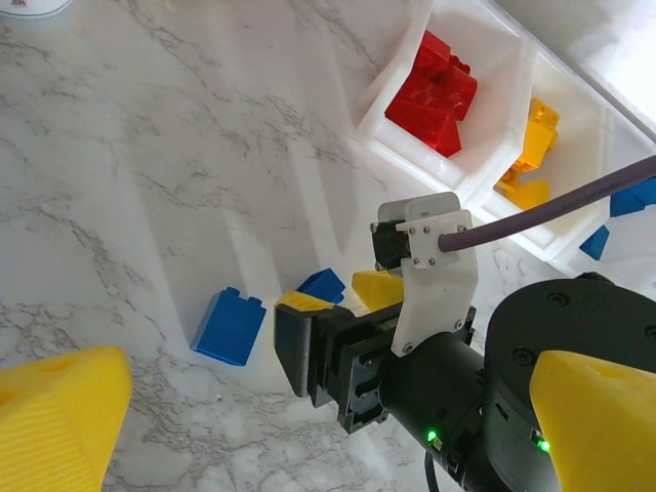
- To grasp the blue lego seen at [231, 323], what opening width is needed? (Unit: m) Return JSON.
- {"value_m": 0.035}
- the depth at the blue lego seen at [231, 323]? (Unit: m) Return JSON.
- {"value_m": 0.247}
- Depth comparison between the red lego seen at [434, 125] and the blue brick seen at [596, 246]: which is farther? Return JSON.
- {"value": "blue brick"}
